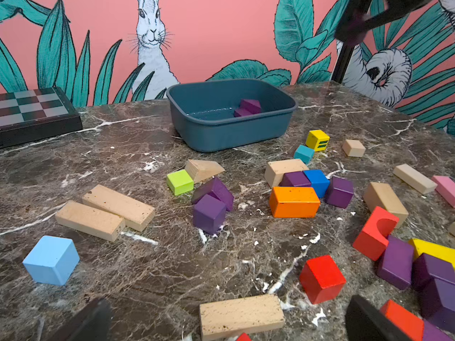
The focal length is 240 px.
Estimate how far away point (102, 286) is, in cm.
23.4
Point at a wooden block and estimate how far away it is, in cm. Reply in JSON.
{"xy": [252, 314], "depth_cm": 21.5}
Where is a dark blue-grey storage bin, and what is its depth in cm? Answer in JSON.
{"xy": [205, 103], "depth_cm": 55.3}
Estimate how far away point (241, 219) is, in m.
0.319
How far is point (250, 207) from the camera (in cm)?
33.7
